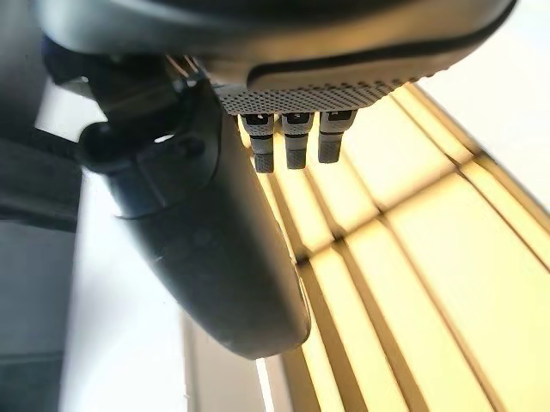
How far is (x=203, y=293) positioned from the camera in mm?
68

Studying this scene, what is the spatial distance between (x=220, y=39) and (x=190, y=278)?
0.168ft

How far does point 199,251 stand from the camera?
0.06 meters

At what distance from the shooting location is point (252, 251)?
68 mm

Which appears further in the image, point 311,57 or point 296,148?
point 296,148

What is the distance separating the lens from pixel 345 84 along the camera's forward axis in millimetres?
66

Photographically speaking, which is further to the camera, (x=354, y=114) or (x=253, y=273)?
(x=354, y=114)

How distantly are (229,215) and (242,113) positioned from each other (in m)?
0.05

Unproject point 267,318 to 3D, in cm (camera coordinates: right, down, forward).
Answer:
(-0.2, 3.3, 8.2)

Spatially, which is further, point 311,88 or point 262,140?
point 262,140

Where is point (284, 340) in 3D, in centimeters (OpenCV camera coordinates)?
(0.3, 4.5, 9.2)

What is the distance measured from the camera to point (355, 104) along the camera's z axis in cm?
8.3

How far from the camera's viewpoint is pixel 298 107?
0.09 metres

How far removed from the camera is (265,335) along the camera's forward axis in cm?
8.6

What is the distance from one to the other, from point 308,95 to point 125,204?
0.178 feet

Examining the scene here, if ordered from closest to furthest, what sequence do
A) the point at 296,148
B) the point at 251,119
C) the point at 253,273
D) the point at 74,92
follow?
the point at 74,92, the point at 253,273, the point at 251,119, the point at 296,148

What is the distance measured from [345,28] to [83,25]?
4.3 centimetres

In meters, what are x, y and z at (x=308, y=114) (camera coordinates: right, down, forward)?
(0.017, -0.052, 0.136)

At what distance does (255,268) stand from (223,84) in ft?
0.15

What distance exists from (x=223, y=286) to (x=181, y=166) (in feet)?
0.11

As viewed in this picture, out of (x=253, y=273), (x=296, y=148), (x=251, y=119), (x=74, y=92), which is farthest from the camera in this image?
(x=296, y=148)

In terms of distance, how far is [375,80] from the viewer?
62 millimetres

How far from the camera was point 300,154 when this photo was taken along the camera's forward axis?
0.18m
